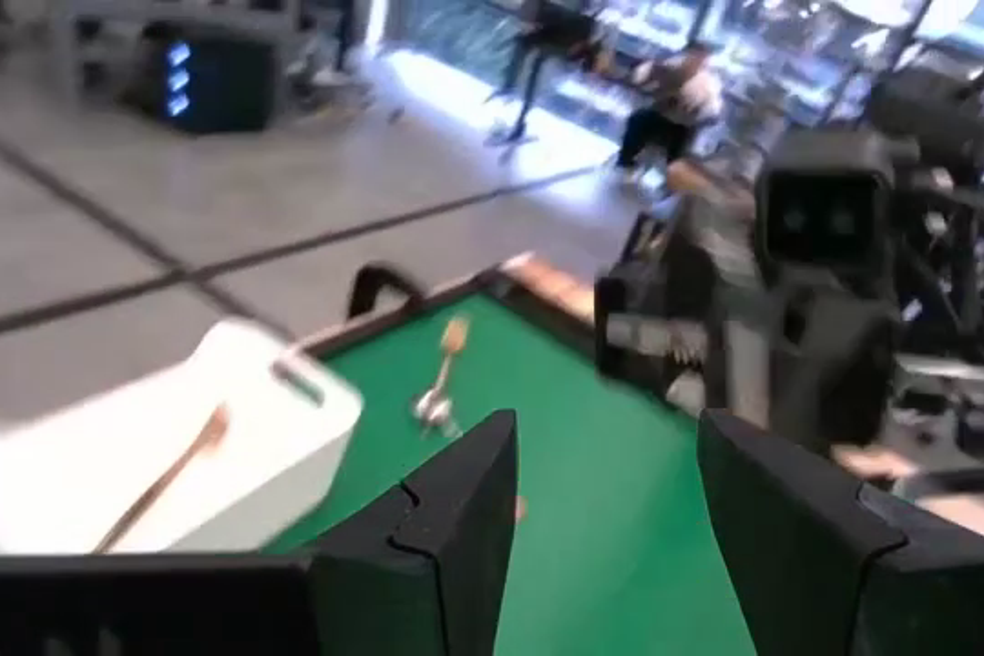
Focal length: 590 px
Query: Which way is the white tray at (59, 476) from the gripper, left or right?
Result: left
Query: How far is the white tray at (59, 476) in front of your fingers, counting only the gripper's forward direction? Answer in millimeters.
Result: 216 mm
Query: In the end effector frame, what up/down move lines me up with the white tray at (59, 476)? Answer in millimeters.
Result: down by 154 mm
